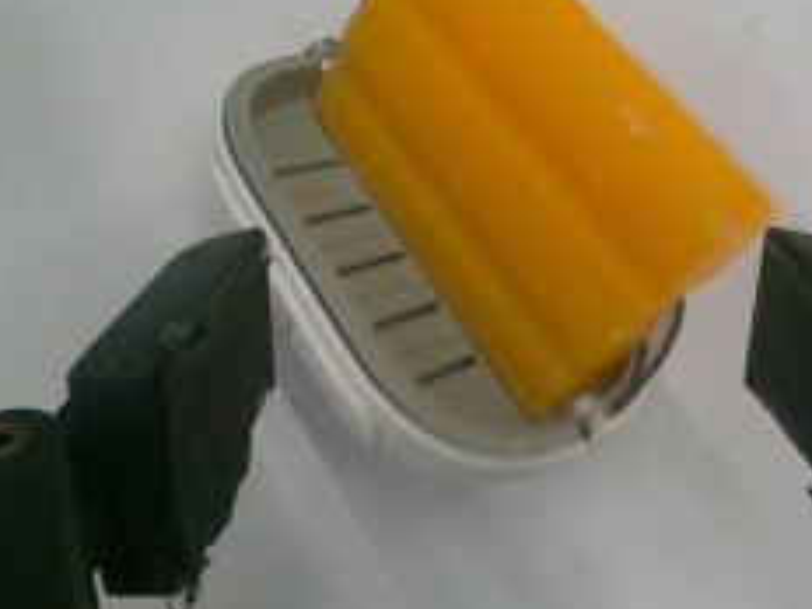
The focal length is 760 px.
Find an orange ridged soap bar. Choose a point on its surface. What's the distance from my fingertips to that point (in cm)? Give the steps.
Where the fingertips would meet: pixel (506, 281), depth ≈ 11.2 cm
Orange ridged soap bar: pixel (565, 201), depth ≈ 16.5 cm
Ahead = object depth - fingertip depth = 16.5 - 11.2 = 5.3 cm
Right of the fingertips ≈ 1.7 cm
Down from the fingertips ≈ -1.4 cm
Total distance = sqrt(ahead^2 + right^2 + down^2) = sqrt(5.3^2 + 1.7^2 + (-1.4)^2) = 5.7 cm
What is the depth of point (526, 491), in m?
0.21
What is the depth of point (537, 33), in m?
0.17
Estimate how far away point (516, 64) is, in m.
0.17
